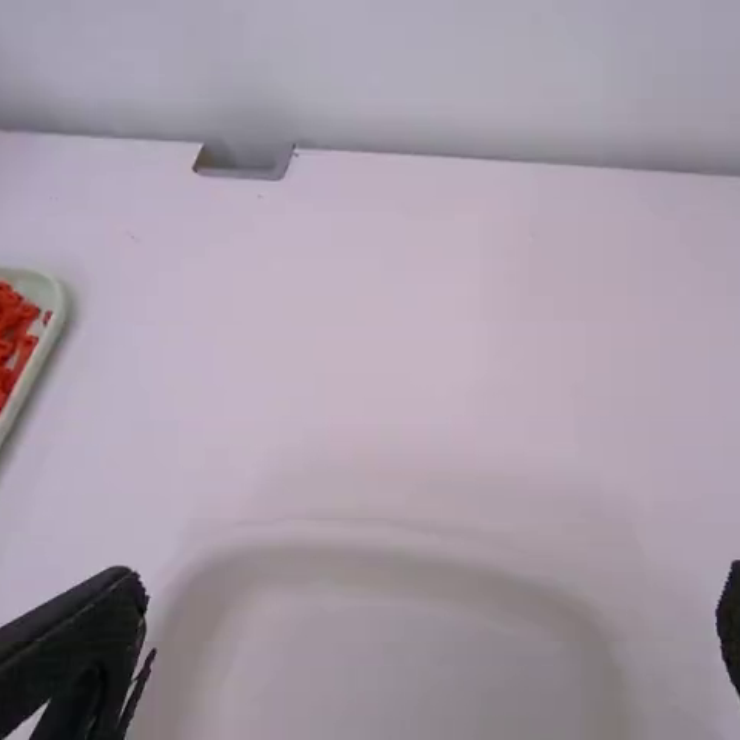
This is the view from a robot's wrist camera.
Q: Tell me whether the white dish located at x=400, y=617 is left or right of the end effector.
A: Left, no doubt.
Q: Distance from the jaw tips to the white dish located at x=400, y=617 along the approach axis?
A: Approximately 0.116 m.
